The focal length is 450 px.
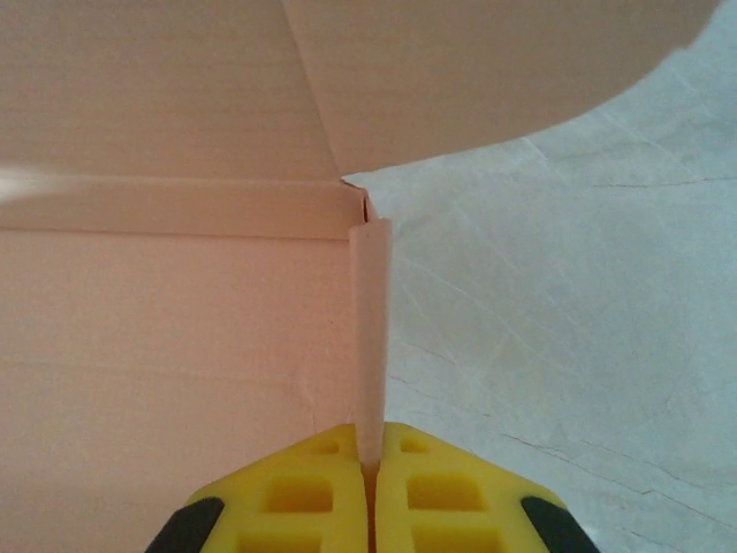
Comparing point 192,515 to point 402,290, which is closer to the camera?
point 192,515

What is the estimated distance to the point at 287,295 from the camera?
11.8cm

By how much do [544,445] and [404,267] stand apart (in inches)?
3.37

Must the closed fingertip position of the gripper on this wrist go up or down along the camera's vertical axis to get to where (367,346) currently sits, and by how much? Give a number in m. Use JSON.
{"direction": "up", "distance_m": 0.024}

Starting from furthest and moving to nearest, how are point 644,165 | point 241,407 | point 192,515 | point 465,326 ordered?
point 465,326, point 644,165, point 241,407, point 192,515

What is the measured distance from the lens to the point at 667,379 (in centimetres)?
14.7

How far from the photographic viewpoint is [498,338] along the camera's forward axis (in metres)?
0.17

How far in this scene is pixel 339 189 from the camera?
0.11m

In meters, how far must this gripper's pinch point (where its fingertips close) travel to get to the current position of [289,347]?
0.04

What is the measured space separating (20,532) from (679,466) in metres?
0.20

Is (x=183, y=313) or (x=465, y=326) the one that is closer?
(x=183, y=313)

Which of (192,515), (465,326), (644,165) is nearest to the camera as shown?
(192,515)

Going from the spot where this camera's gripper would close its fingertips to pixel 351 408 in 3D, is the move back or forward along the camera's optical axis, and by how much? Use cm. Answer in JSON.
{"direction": "forward", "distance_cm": 2.2}

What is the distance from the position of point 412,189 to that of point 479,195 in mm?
27

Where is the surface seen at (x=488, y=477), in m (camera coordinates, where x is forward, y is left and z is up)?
(0.069, -0.019, -0.031)

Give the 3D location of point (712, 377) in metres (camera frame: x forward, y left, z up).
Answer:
(0.142, -0.110, -0.031)

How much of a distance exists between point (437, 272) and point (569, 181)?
5.8 cm

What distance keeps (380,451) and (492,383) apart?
0.358ft

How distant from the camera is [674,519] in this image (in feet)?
0.49

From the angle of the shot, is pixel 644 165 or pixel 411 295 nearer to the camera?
pixel 644 165

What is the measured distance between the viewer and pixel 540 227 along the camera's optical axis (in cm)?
16.2

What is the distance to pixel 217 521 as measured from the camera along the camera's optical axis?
5.9 centimetres

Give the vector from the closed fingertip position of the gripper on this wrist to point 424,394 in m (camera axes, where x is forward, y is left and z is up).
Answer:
(0.095, -0.024, -0.013)

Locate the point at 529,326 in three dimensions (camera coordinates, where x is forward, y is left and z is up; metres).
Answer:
(0.167, -0.061, -0.018)

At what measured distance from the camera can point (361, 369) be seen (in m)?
0.07

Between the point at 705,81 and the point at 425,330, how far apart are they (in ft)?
0.41

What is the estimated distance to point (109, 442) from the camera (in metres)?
0.12
